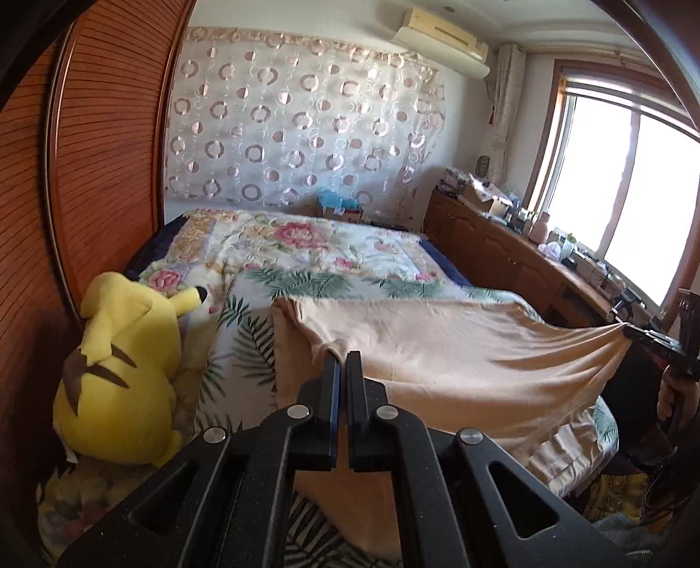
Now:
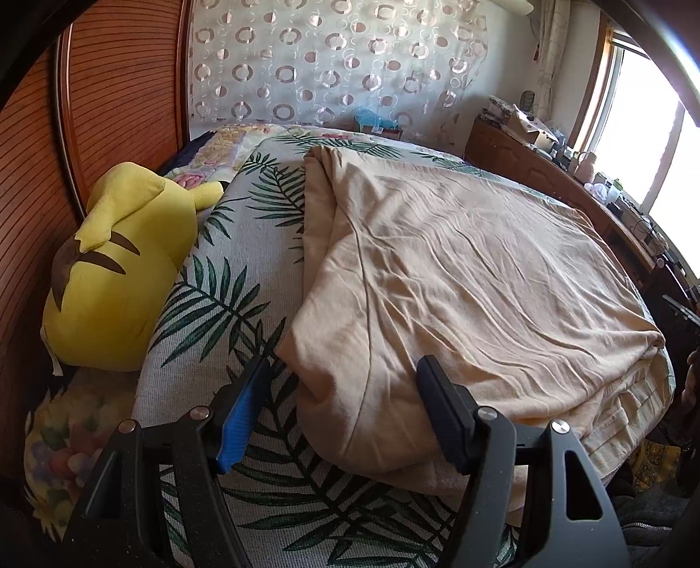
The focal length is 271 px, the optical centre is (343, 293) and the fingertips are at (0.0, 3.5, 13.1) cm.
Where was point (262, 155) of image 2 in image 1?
[237, 300]
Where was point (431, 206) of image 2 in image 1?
[370, 354]
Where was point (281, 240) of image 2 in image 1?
[261, 399]
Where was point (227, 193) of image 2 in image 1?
[215, 347]
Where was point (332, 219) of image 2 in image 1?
[296, 381]
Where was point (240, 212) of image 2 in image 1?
[228, 370]
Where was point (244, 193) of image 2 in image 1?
[228, 349]
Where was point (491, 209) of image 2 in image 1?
[425, 338]
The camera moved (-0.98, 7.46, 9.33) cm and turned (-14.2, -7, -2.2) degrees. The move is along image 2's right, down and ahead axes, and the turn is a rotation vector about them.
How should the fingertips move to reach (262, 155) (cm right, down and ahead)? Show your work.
Same point in image 1: (237, 300)
Lens distortion: too large to triangulate
Depth ≈ 28.0 cm
Right of the camera ≈ -9.5 cm
Down from the camera ≈ -16.3 cm
Offset = (right, down, depth) − fingertips = (-9.5, -16.3, 28.0) − (0.0, 3.5, 13.1) = (-9.5, -19.8, 14.9) cm
Between the fingers? no
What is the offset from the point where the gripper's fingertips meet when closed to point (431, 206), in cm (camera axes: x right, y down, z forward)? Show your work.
Same point in image 1: (370, 354)
Lens distortion: too large to triangulate
Depth ≈ 22.7 cm
Right of the camera ≈ 8.0 cm
Down from the camera ≈ -7.9 cm
Offset = (right, down, depth) − fingertips = (8.0, -7.9, 22.7) − (0.0, 3.5, 13.1) = (8.0, -11.4, 9.6) cm
Between the fingers? no
